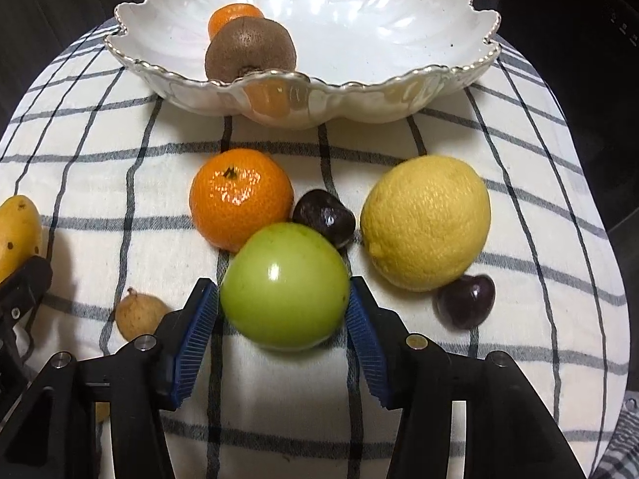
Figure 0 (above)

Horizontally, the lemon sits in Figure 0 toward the right.
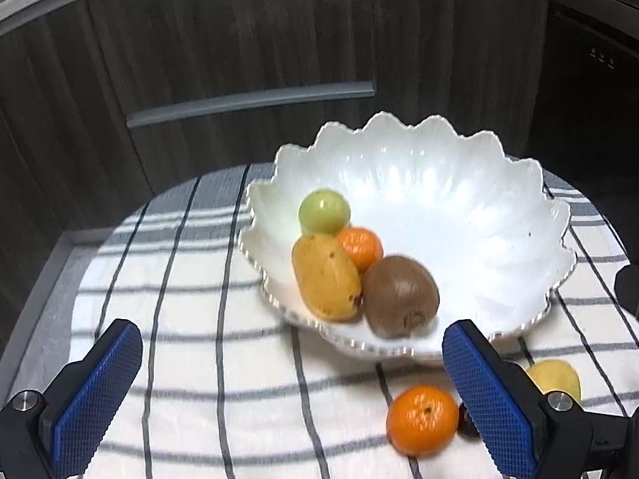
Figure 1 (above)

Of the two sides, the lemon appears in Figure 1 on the right.
